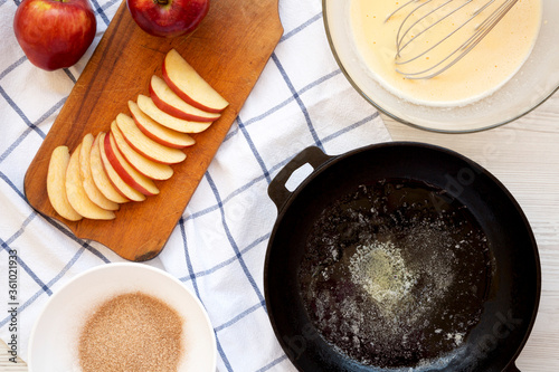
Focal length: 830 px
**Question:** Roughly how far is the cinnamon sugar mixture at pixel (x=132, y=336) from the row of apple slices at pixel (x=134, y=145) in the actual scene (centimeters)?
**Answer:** 18.3 centimeters

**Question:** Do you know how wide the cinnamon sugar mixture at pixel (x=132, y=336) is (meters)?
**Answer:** 0.098 meters

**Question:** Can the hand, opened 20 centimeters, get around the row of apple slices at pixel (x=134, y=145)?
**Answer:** Yes

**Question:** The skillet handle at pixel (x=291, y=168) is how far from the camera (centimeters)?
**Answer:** 76.3 centimeters

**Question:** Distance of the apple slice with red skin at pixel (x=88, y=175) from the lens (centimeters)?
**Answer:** 78.1 centimeters

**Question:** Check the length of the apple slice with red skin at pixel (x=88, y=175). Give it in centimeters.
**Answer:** 6.7 centimeters

